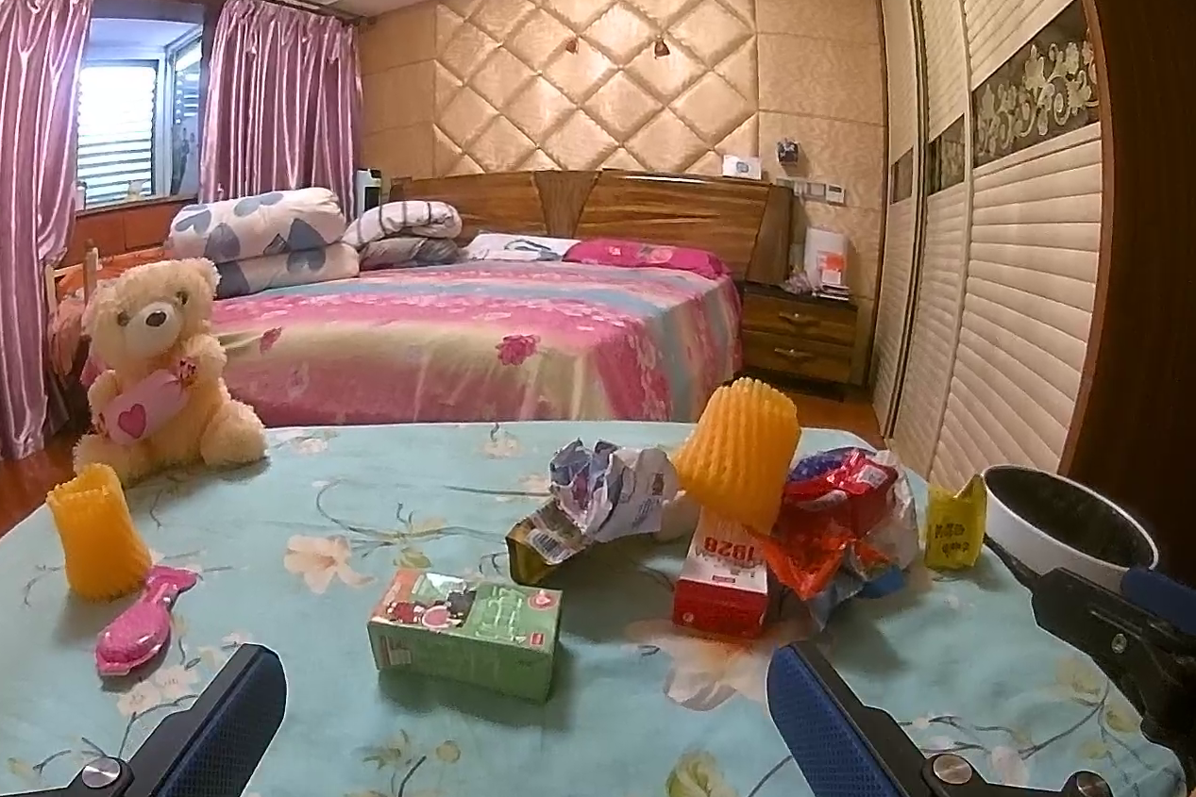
- If a divider is placed between the yellow packet at (x=951, y=528) and the pink hairbrush, on which side of it in the image does the yellow packet at (x=951, y=528) end up, left or right?
= right
- From the viewpoint of someone looking out from the camera, is the teddy bear on their right or left?
= left
- Is the pink hairbrush's pixel x-coordinate greater than half the image width?
= no
- Scanning the image like a line of Arabic text, which would you come to first, the teddy bear or the yellow packet at (x=951, y=528)?
= the yellow packet
- Comparing closeness to the camera, which of these claims is accurate: the pink hairbrush is nearer or the teddy bear is nearer?
= the pink hairbrush is nearer
- If the photo were flipped upside down, which of the teddy bear or the pink hairbrush would end up nearer the top edge?
= the pink hairbrush
